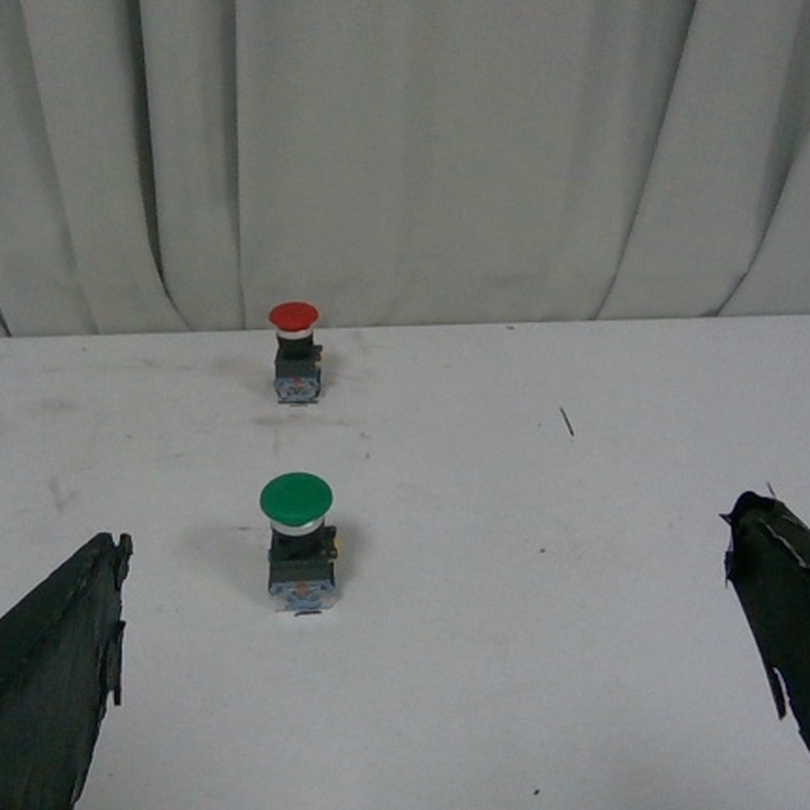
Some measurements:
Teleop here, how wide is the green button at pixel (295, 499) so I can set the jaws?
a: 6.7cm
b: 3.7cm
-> b: 3.7cm
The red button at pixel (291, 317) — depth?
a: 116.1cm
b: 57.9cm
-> b: 57.9cm
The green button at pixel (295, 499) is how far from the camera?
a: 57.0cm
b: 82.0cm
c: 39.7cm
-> c: 39.7cm
